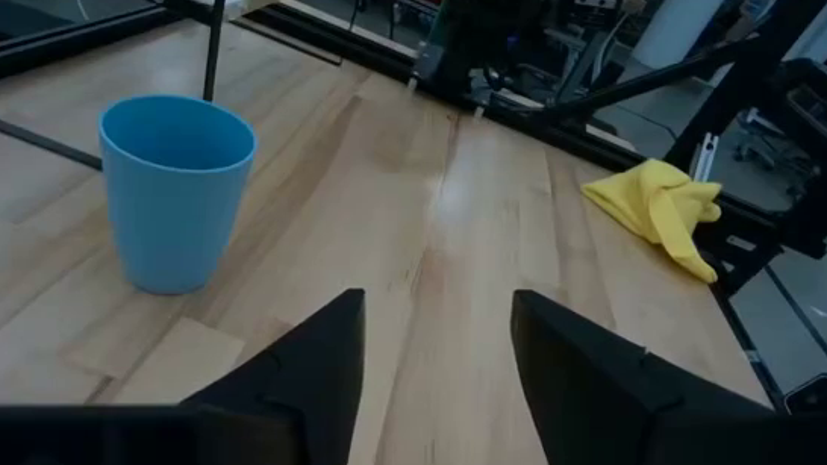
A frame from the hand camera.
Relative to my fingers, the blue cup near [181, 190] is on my left.
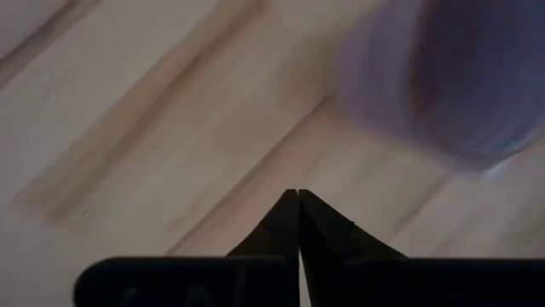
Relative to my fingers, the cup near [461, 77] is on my right.
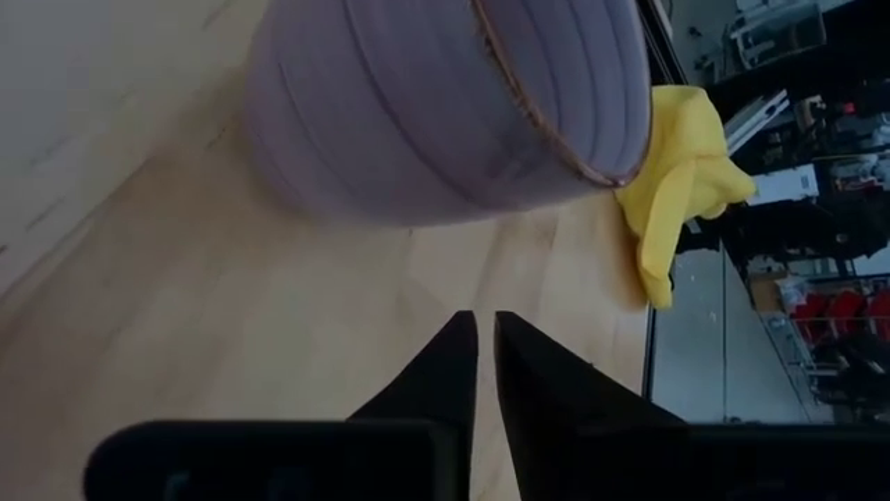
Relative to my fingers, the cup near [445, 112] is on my left.
